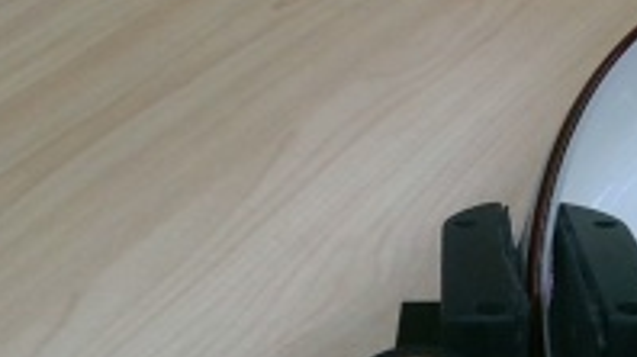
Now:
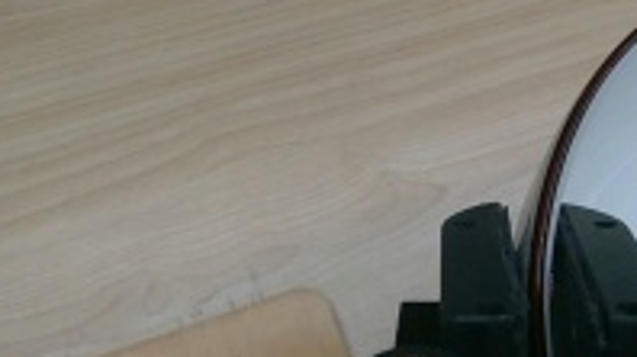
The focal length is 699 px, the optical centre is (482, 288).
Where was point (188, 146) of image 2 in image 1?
out of view
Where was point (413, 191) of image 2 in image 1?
out of view
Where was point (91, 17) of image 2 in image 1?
out of view
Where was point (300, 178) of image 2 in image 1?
out of view
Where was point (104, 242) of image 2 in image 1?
out of view
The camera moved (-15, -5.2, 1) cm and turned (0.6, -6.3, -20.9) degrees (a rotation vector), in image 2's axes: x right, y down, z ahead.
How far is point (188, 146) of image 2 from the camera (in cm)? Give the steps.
Same point in image 1: out of view, so can't triangulate
Depth ~ 30.1 cm
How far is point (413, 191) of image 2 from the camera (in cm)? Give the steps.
Same point in image 1: out of view, so can't triangulate
Depth ~ 30.2 cm
